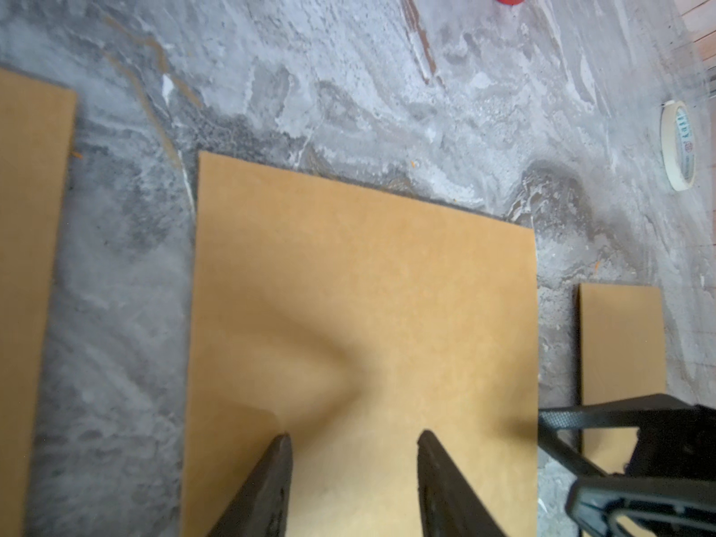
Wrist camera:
1. Which has the larger depth value, the spot at pixel column 240, row 340 or the spot at pixel column 500, row 68?
spot at pixel column 500, row 68
2. What depth does the camera see the spot at pixel column 385, row 135 at? I need it in cm. Just the number.
13
3. I need to know: is the spot at pixel column 147, row 85 nearer the camera than the spot at pixel column 509, row 247 is? Return a boolean.
True
4. Where along the depth axis is the spot at pixel column 457, row 94, counting from the camera? I need it in cm. Just the number.
15
5. Estimate the camera's range to the spot at pixel column 333, row 244. I need it in cm. Just the number.
11
6. Based on this photo, what's the distance between the spot at pixel column 509, row 247 and the spot at pixel column 240, row 340? I need it in cm. Just the number.
14
